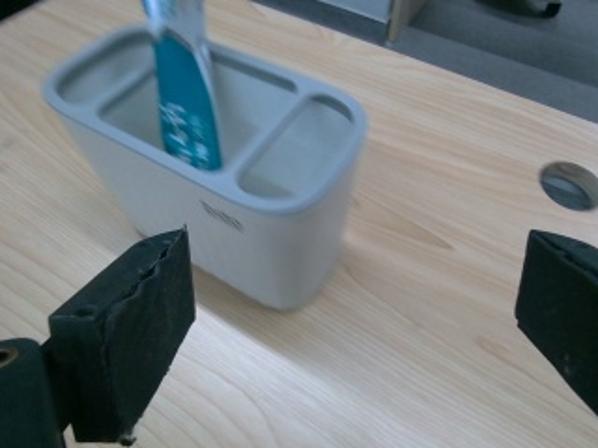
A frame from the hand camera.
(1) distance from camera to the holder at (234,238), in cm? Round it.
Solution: About 19 centimeters.
